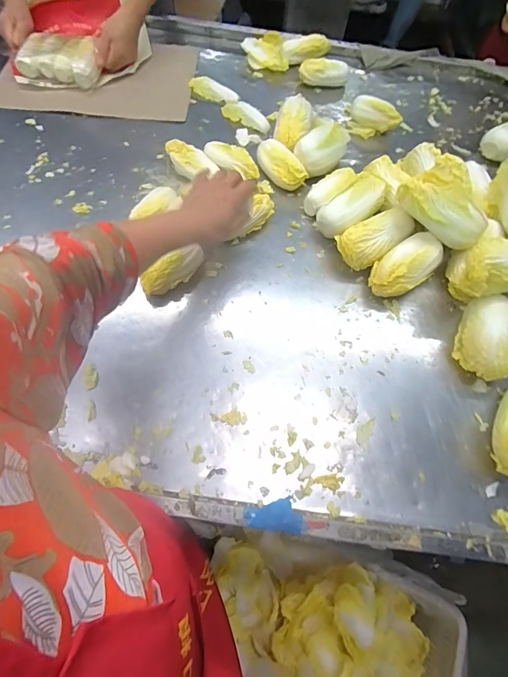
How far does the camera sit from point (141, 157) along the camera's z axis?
0.710 meters

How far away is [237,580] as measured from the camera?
842 mm

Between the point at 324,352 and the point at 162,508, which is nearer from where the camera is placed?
the point at 162,508

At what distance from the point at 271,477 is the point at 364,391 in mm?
190

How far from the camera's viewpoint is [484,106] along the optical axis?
0.823 meters

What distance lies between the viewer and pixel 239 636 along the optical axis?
76.4 centimetres

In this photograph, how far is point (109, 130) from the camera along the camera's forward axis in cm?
73.6

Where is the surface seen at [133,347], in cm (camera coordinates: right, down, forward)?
(-18.5, 1.4, 53.7)

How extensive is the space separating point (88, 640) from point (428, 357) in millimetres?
545

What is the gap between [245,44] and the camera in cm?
84.2

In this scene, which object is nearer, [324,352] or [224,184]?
[224,184]

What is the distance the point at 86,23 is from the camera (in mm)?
841

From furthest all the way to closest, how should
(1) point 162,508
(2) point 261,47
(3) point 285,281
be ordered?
(2) point 261,47 → (3) point 285,281 → (1) point 162,508

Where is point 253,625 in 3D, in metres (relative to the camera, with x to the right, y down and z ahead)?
(-0.002, 0.650, 0.795)

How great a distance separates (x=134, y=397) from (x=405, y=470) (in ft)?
1.301

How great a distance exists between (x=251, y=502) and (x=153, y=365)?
0.241 meters

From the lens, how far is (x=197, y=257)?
562mm

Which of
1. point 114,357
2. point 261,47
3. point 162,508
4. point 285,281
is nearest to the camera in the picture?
point 162,508

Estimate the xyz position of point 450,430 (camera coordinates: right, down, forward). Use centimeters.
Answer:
(28.8, 13.5, 51.4)

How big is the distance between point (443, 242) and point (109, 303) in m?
0.527

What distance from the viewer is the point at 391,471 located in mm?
486

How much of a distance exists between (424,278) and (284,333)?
0.247m

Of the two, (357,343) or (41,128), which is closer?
(357,343)
